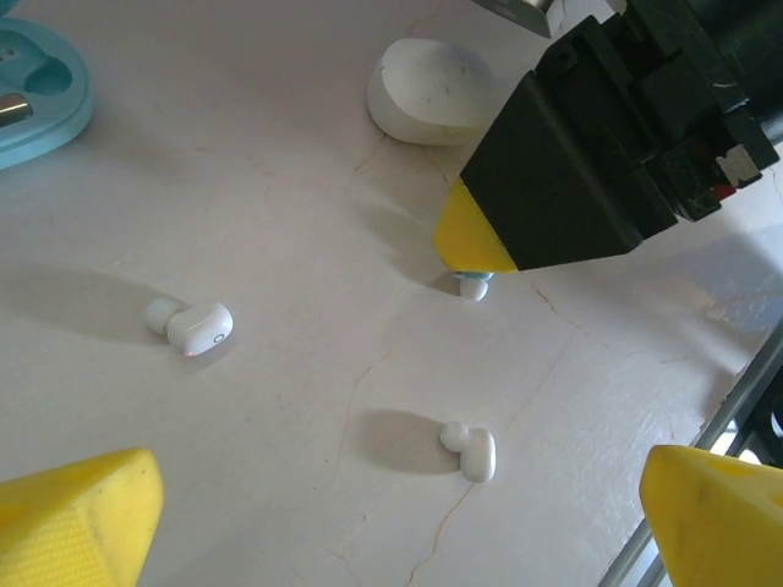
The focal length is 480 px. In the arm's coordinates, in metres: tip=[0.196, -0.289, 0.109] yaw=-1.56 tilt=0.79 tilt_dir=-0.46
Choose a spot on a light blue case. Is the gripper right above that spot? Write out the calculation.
Light blue case: at (42, 70)
Going straight down, the gripper lands at: (293, 443)
Error right in the image ≈ -0.090 m
Error up in the image ≈ 0.117 m
Image right, in the arm's axes = (cos(yaw), sin(yaw)) = (cos(-1.56), sin(-1.56)) = (0.011, -1.000)
Image up, in the arm's axes = (-sin(yaw), cos(yaw)) = (1.000, 0.011)
Move = error right · image right + error up · image up = -0.090 · (0.011, -1.000) + 0.117 · (1.000, 0.011) = (0.116, 0.091) m
Target = tip + move = (0.196, -0.289) + (0.116, 0.091) = (0.312, -0.198) m
Distance to move = √(0.116² + 0.091²) = 0.147 m
Lined up (within 0.02 m)? 0.147 ≥ 0.02, so no
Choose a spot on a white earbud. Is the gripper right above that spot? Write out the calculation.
White earbud: at (193, 329)
Going straight down, the gripper lands at: (293, 443)
Error right in the image ≈ -0.038 m
Error up in the image ≈ 0.037 m
Image right, in the arm's axes = (cos(yaw), sin(yaw)) = (cos(-1.56), sin(-1.56)) = (0.011, -1.000)
Image up, in the arm's axes = (-sin(yaw), cos(yaw)) = (1.000, 0.011)
Move = error right · image right + error up · image up = -0.038 · (0.011, -1.000) + 0.037 · (1.000, 0.011) = (0.037, 0.038) m
Target = tip + move = (0.196, -0.289) + (0.037, 0.038) = (0.233, -0.251) m
Distance to move = √(0.037² + 0.038²) = 0.053 m
Lined up (within 0.02 m)? 0.053 ≥ 0.02, so no
